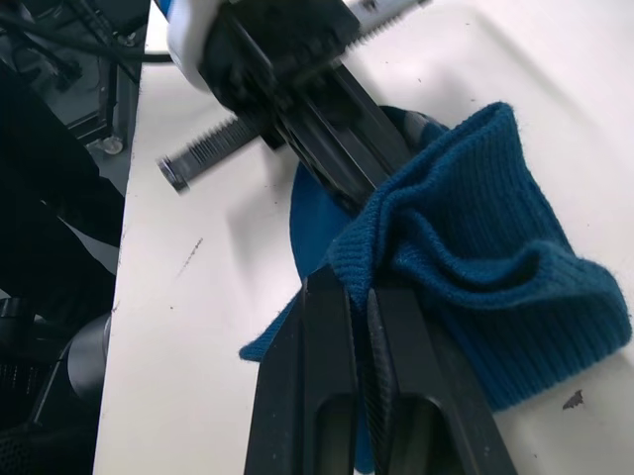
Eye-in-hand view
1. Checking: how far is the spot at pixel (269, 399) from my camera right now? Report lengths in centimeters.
6.1 centimeters
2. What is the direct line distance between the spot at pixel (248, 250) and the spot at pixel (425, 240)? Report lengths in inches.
4.5 inches
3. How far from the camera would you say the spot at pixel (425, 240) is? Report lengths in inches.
3.1 inches
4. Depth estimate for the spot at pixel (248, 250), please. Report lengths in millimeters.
181 millimeters
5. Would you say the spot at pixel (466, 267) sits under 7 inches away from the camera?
yes
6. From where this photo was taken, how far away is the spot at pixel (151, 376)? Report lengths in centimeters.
16.6 centimeters
